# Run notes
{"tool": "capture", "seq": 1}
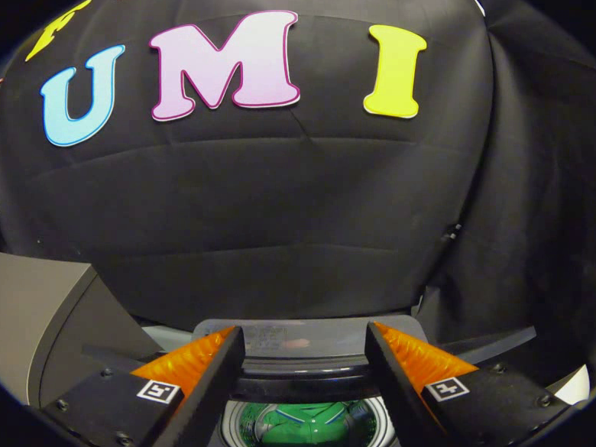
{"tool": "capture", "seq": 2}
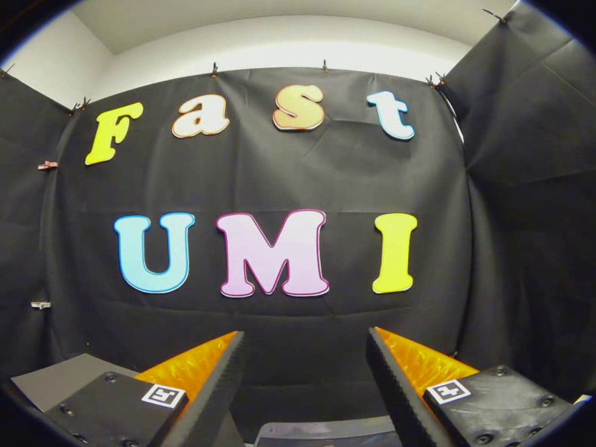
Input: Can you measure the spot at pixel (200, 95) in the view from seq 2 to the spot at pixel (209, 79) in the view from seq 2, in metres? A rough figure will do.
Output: 0.11 meters
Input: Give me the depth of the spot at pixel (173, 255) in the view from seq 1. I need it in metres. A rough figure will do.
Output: 0.70 meters
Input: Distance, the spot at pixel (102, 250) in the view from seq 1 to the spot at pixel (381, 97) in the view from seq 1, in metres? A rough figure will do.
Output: 1.03 meters
